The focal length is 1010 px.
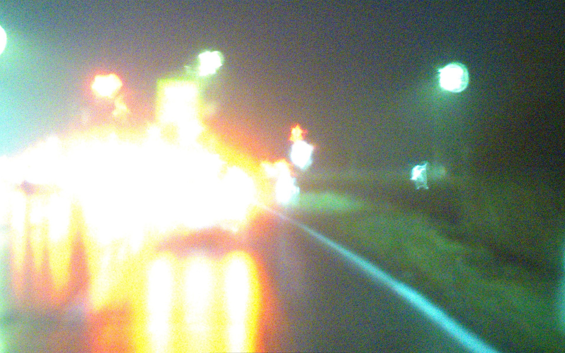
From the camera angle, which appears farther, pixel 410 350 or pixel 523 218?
pixel 523 218

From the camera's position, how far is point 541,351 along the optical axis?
804 centimetres

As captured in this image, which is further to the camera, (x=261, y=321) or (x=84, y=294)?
(x=84, y=294)

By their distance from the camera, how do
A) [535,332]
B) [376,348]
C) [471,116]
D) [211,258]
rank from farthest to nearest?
[471,116], [211,258], [535,332], [376,348]

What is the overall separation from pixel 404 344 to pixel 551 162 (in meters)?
10.2

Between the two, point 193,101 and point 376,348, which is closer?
point 376,348

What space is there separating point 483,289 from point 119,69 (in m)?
57.3

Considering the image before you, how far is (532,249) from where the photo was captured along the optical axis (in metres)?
17.1

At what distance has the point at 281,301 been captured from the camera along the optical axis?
408 inches

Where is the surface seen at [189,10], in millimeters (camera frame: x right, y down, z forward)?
(-6193, -10961, 67021)

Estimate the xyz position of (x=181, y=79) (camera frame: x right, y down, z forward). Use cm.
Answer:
(-679, -646, 6755)

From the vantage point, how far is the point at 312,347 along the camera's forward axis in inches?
314

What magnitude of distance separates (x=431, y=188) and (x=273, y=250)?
57.7 meters

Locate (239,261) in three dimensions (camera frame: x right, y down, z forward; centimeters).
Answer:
(-71, 139, 1664)

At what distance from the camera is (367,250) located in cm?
1726

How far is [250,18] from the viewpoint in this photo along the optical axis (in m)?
67.3

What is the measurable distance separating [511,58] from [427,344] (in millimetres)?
14549

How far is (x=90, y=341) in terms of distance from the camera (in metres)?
8.17

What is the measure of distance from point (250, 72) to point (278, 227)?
5180 cm

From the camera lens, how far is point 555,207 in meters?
16.5

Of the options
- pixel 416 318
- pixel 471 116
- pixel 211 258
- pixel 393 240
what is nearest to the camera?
pixel 416 318

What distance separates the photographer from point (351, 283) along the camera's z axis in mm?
12018

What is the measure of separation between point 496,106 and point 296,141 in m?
48.3
